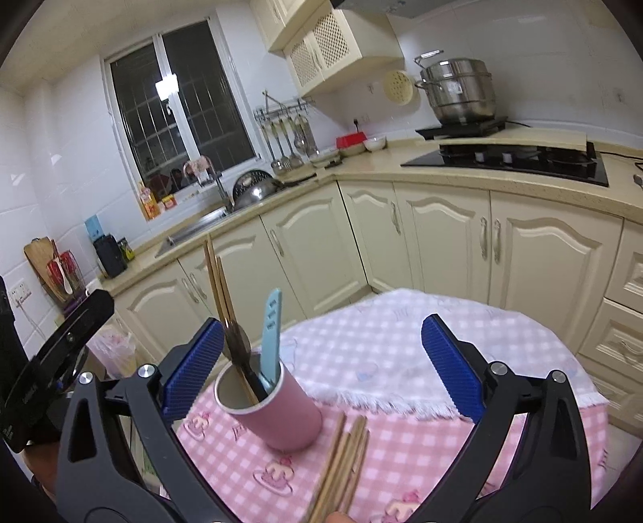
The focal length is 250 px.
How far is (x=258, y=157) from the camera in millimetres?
1643

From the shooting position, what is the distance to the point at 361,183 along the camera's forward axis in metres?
1.079

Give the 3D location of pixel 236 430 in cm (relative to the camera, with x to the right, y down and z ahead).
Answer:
(-11.9, 24.9, 25.6)

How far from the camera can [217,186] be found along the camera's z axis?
150.6cm

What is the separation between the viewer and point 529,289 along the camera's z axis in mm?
540

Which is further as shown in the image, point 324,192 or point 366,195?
point 324,192

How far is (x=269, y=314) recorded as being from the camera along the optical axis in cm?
22.8

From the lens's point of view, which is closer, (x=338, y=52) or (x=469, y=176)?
(x=469, y=176)

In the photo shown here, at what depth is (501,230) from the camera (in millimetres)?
570

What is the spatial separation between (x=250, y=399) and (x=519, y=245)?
713 millimetres

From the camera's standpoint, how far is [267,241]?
115.1 centimetres

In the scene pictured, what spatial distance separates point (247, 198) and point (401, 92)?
1.057m

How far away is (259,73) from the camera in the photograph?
4.595 ft

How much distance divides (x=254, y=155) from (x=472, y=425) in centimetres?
181.5

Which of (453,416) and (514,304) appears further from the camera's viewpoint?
(514,304)

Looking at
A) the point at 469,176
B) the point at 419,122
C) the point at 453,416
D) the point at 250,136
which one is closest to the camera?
the point at 453,416

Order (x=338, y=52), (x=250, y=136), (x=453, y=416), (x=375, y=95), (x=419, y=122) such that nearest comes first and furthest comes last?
(x=453, y=416), (x=338, y=52), (x=419, y=122), (x=375, y=95), (x=250, y=136)

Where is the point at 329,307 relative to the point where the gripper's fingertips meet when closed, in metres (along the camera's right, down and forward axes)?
(0.033, 0.316, 1.301)

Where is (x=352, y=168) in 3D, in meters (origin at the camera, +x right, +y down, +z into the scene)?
(0.141, -0.393, 1.190)

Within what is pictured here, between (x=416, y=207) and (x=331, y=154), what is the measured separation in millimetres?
918

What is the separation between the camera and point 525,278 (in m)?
0.544

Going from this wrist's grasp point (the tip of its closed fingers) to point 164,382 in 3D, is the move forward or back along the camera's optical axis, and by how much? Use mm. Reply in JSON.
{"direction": "back", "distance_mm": 69}

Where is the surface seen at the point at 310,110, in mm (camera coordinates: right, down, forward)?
(-103, -1019, 1647)

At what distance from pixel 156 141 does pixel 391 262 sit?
1.668m

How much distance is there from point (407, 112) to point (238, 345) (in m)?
1.500

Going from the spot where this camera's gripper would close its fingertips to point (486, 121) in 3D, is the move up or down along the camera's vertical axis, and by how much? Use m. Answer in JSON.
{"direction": "up", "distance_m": 0.465}

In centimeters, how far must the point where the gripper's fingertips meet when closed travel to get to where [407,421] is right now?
19.8
